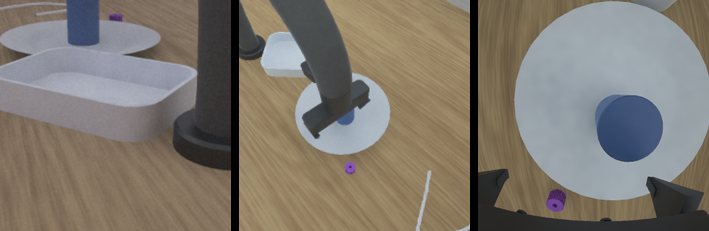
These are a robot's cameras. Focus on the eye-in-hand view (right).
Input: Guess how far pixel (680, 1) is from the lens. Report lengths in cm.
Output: 15.4
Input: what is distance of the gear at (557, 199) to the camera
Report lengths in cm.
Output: 16.6
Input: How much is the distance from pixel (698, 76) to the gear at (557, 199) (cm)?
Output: 22.8
